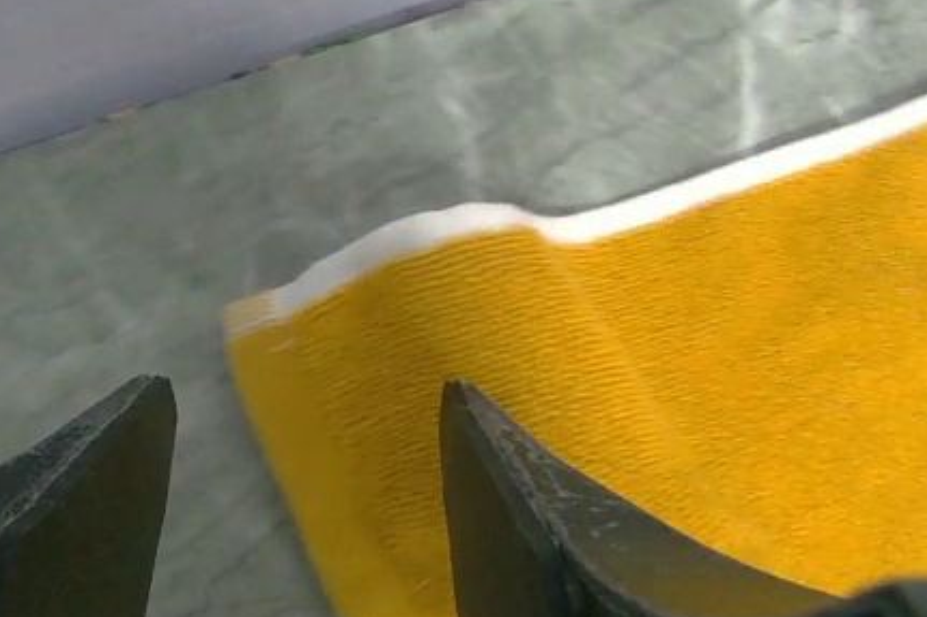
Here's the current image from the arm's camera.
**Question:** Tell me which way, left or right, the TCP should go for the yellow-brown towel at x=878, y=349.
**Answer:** right

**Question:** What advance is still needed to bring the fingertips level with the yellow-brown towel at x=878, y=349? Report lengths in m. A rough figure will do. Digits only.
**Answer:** 0.03

